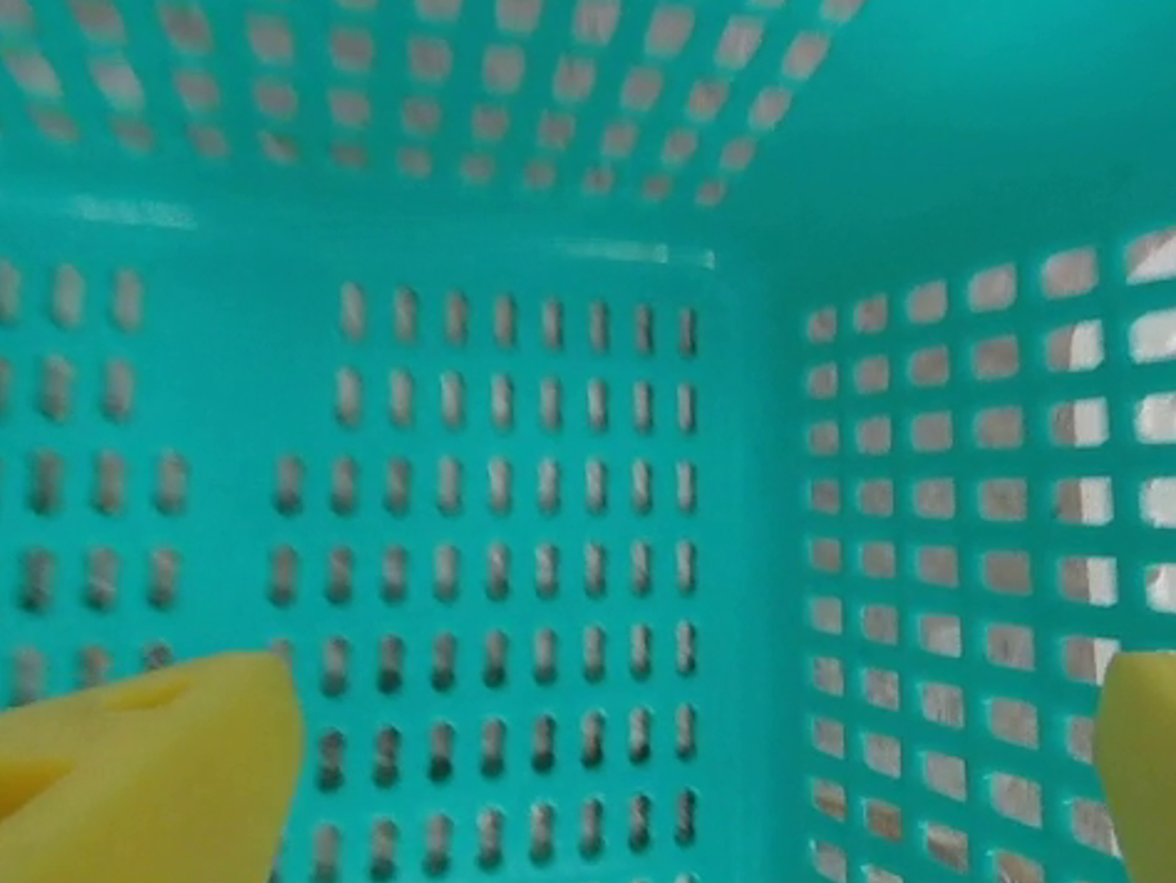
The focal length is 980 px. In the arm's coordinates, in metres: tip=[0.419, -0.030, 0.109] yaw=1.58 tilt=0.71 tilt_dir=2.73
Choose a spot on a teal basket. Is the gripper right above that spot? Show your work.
Teal basket: pixel (678, 264)
Spot straight below the gripper: (532, 623)
Gap right in the image ≈ 0.026 m
Gap up in the image ≈ 0.069 m
Image right, in the arm's axes = (cos(yaw), sin(yaw)) = (cos(1.58), sin(1.58)) = (-0.009, 1.000)
Image up, in the arm's axes = (-sin(yaw), cos(yaw)) = (-1.000, -0.009)
Move = gap right · image right + gap up · image up = 0.026 · (-0.009, 1.000) + 0.069 · (-1.000, -0.009) = (-0.069, 0.025) m
Goal = tip + move = (0.419, -0.030) + (-0.069, 0.025) = (0.350, -0.005) m
Length of the move = √((-0.069)² + 0.025²) = 0.073 m
Lined up (within 0.02 m)? 0.073 ≥ 0.02, so no
